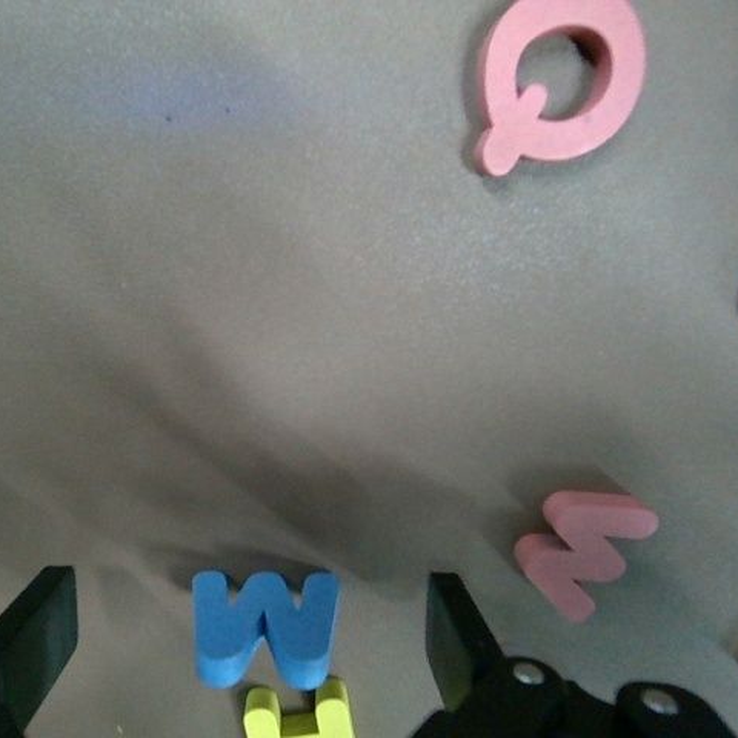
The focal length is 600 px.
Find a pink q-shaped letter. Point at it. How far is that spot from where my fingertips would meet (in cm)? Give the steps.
Where the fingertips would meet: pixel (253, 600), depth ≈ 16.4 cm
Pink q-shaped letter: pixel (605, 26), depth ≈ 11.5 cm
Ahead = object depth - fingertip depth = 11.5 - 16.4 = -4.9 cm
Right of the fingertips ≈ 7.2 cm
Down from the fingertips ≈ -13.0 cm
Total distance = √(ahead² + right² + down²) = √((-4.9)² + 7.2² + (-13.0)²) = 15.6 cm
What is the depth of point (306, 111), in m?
0.126
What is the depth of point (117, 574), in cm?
15.8
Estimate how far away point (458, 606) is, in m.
0.130
